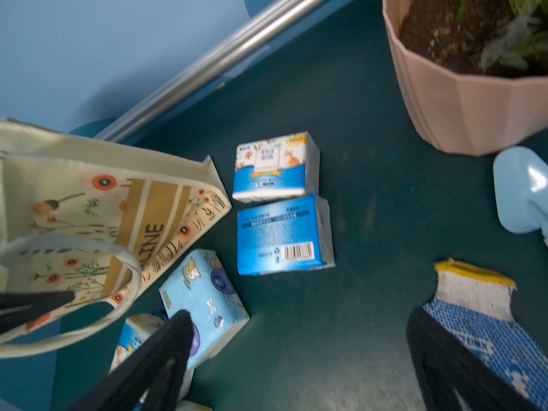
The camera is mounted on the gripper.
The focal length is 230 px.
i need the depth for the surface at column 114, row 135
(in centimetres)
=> approx. 61.5 cm
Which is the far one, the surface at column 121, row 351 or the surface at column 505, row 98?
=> the surface at column 121, row 351
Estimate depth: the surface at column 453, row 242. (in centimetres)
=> approx. 27.8 cm
